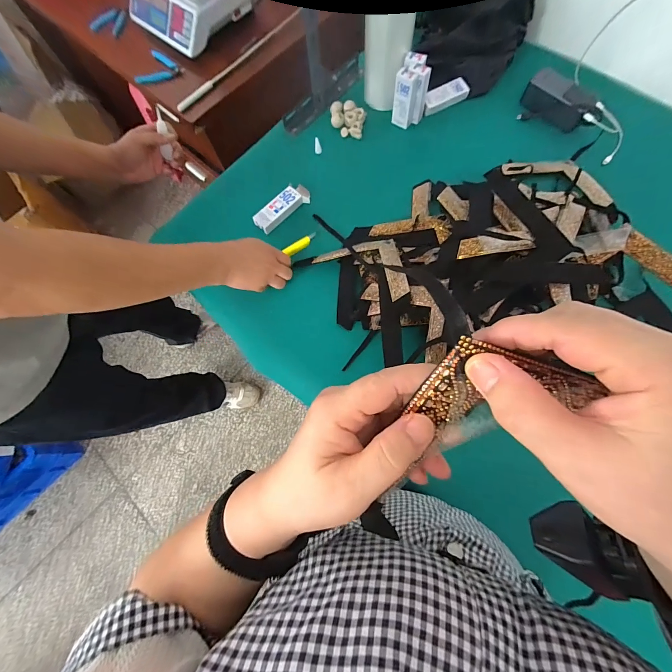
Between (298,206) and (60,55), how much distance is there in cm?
166.2

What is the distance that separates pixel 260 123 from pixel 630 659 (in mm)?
1178

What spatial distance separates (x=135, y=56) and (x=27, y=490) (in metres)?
1.445

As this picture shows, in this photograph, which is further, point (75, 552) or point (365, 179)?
point (75, 552)

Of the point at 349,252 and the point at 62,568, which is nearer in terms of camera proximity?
the point at 349,252

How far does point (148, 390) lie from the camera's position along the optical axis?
2.948ft

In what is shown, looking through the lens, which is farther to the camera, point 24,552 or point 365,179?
point 24,552

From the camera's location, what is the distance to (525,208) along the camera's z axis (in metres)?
0.474

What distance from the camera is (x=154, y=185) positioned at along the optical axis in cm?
154.7

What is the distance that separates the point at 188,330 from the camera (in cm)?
119.0

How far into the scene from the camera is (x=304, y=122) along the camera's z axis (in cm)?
72.4

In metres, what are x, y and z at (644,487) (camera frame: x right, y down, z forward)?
(0.108, 0.053, 0.112)

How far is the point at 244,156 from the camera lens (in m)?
0.692

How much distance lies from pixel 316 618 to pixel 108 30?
4.456ft

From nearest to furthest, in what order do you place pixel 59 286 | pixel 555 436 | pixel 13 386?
pixel 555 436
pixel 59 286
pixel 13 386

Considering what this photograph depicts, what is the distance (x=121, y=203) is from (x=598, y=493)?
1897 millimetres

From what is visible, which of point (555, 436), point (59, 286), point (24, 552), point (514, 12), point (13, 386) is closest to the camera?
point (555, 436)

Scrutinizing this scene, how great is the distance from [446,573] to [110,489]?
140.2 cm

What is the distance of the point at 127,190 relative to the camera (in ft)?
4.906

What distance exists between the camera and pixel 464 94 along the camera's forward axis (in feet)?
2.179

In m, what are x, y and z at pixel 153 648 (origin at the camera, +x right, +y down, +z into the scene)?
(-0.108, 0.184, 0.188)

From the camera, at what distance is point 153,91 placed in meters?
0.780

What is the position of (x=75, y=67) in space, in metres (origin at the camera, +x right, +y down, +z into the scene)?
(-1.170, -1.203, 1.430)
